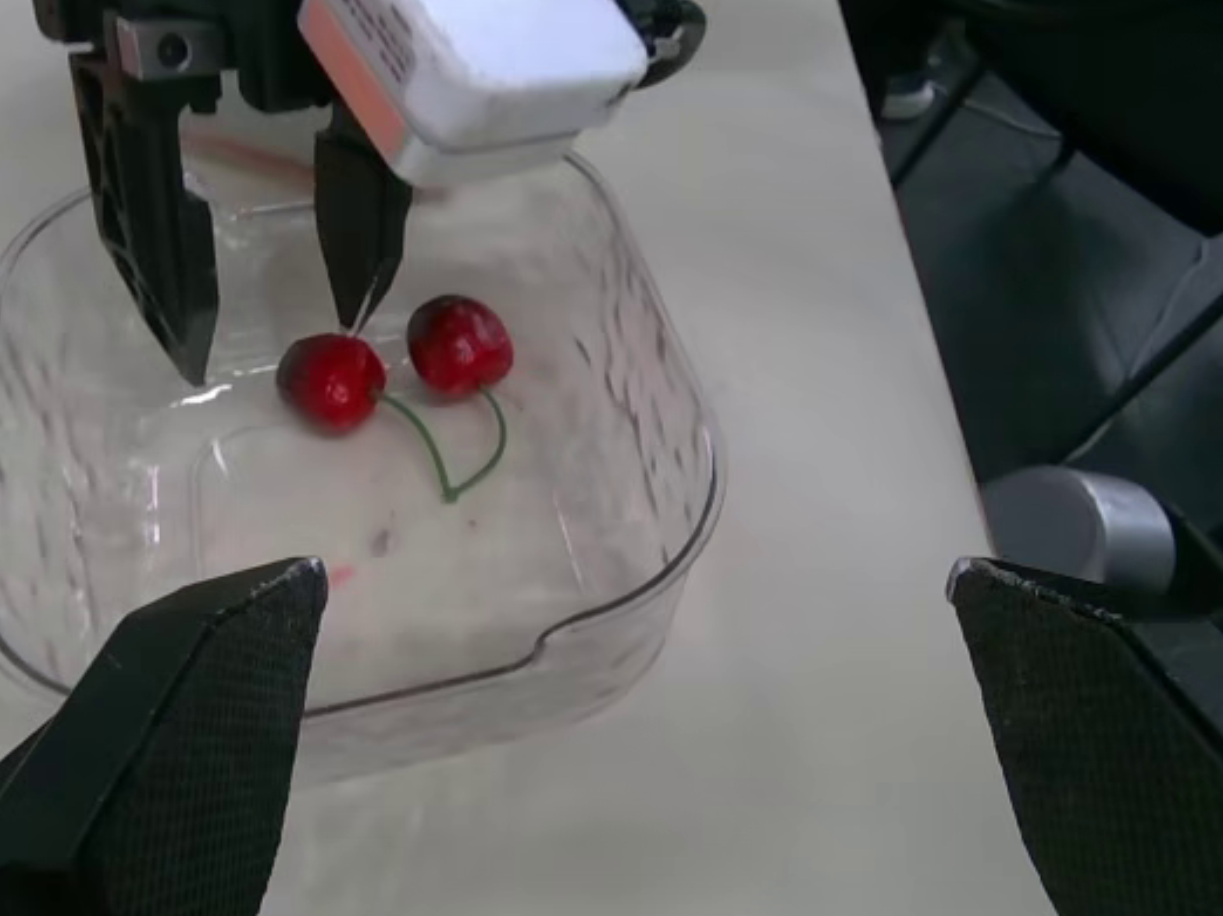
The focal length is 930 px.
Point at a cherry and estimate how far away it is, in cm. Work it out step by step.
Location: (331, 373)
Endpoints: (284, 355), (376, 401)
Span in pixels = √((376 − 284)² + (401 − 355)²) = 103 px
Real span ≈ 2.9 cm
Distance = focal length × real span ÷ span in pixels = 930 × 2.9 ÷ 103 = 26.2 cm
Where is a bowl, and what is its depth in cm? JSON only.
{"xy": [493, 614], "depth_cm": 25.3}
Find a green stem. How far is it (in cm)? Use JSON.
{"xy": [451, 490], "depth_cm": 27.2}
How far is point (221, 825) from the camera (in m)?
0.072
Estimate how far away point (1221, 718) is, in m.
0.063
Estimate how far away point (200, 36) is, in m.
0.169
